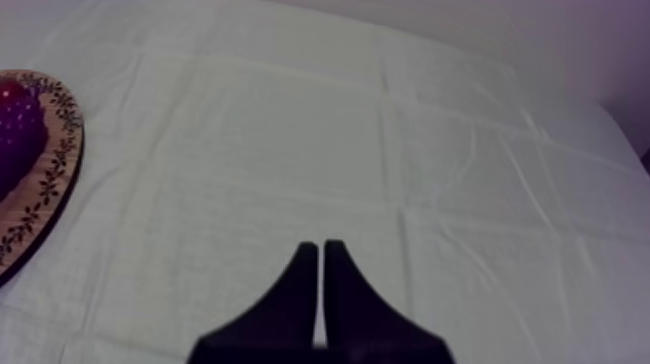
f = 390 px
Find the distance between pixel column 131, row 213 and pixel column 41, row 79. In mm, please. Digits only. 240
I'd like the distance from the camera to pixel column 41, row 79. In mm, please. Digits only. 359
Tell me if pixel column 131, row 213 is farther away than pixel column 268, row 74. Nope.
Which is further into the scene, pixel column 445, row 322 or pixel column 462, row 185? pixel column 462, row 185
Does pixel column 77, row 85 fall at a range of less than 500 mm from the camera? Yep.
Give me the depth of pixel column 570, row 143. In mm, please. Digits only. 514
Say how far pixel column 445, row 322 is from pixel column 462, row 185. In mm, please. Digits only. 162
